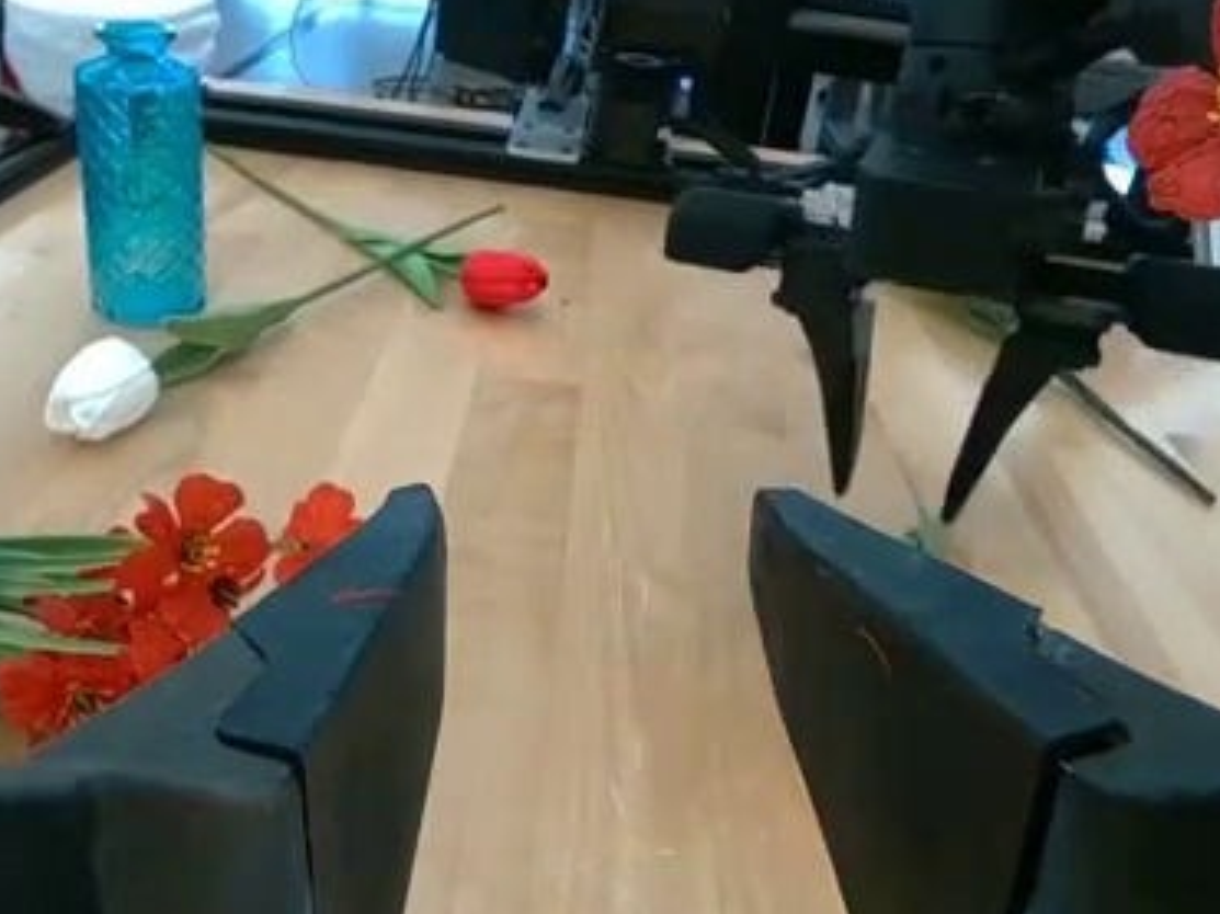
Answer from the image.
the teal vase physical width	5.3 cm
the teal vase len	13.8 cm
